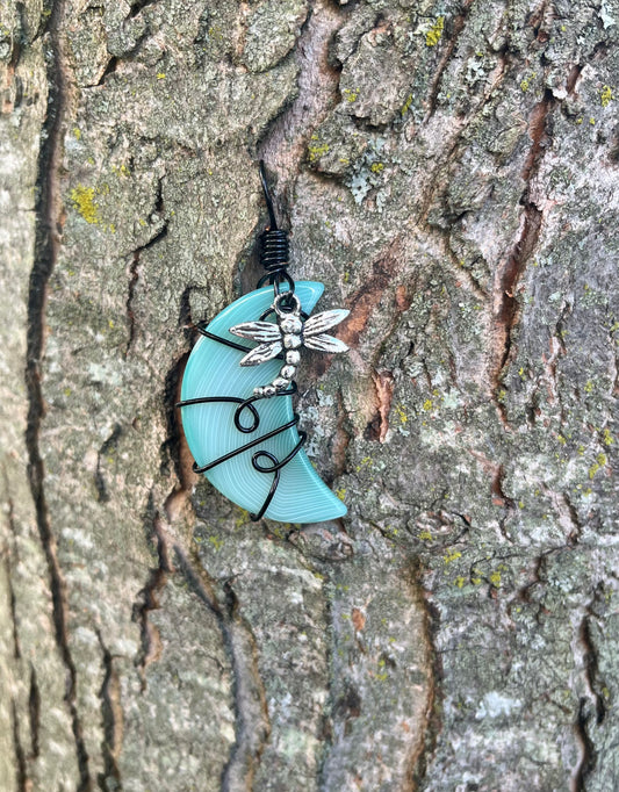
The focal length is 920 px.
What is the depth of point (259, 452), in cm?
14.7
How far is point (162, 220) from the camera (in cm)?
14.0
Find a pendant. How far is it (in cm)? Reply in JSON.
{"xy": [260, 393], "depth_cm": 14.3}
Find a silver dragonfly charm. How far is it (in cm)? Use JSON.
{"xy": [288, 339], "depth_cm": 14.1}
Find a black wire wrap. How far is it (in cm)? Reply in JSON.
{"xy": [249, 430], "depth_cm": 14.7}
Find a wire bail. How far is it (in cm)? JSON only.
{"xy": [274, 247], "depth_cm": 13.8}
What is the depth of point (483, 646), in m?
0.147
